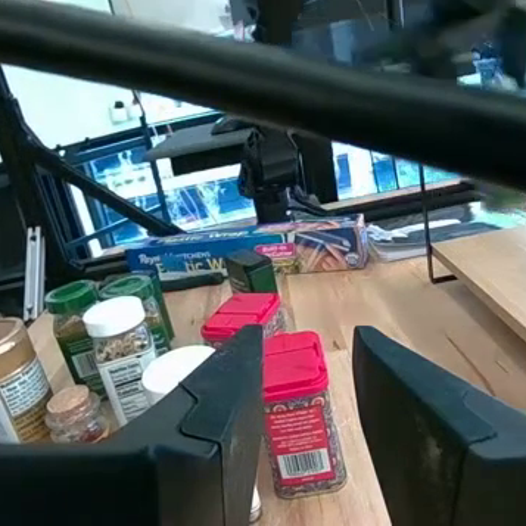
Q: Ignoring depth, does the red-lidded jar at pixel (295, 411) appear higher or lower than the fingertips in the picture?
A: lower
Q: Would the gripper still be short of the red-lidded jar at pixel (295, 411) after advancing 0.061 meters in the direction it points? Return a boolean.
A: true
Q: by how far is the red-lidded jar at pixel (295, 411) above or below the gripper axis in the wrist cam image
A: down by 0.119 meters
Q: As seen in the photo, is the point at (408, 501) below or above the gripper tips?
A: below
